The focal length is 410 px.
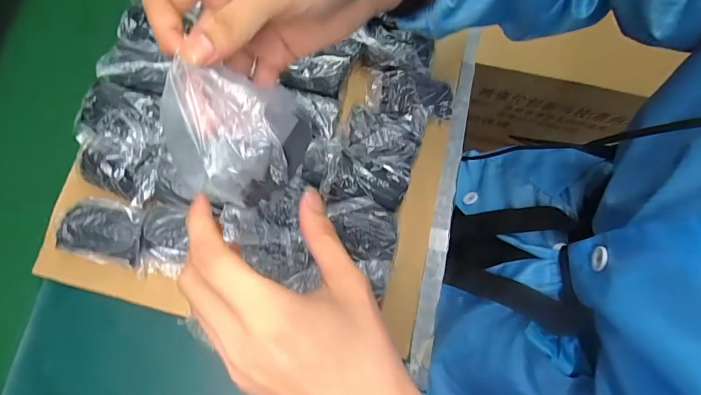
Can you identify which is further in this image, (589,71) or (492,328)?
(589,71)

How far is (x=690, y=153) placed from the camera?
0.275 m

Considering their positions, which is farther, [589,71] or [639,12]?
[589,71]

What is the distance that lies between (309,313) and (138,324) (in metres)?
0.253

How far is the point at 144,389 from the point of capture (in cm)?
35.2

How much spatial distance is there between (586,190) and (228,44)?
417 mm

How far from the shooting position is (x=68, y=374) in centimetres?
34.6

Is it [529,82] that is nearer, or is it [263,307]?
[263,307]

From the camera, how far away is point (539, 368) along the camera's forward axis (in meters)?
0.421

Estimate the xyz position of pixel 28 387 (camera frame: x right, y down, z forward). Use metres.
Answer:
(-0.273, 0.161, 0.337)

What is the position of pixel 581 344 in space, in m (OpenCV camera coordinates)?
(0.237, 0.150, 0.423)

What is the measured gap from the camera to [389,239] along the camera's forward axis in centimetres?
37.0

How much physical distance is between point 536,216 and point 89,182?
18.14 inches

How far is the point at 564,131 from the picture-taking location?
78.4 centimetres

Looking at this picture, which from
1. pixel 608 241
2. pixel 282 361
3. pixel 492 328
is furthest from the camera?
pixel 492 328

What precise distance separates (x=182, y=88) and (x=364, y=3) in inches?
4.85

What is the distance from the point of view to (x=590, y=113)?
0.713m

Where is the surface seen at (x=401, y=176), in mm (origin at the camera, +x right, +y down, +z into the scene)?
(48, -19, 384)

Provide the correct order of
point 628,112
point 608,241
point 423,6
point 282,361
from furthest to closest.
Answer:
1. point 628,112
2. point 608,241
3. point 423,6
4. point 282,361

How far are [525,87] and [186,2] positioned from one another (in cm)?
61.4

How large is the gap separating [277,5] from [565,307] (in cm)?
39.9

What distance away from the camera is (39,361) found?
13.61 inches

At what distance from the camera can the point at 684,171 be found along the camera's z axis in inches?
10.89
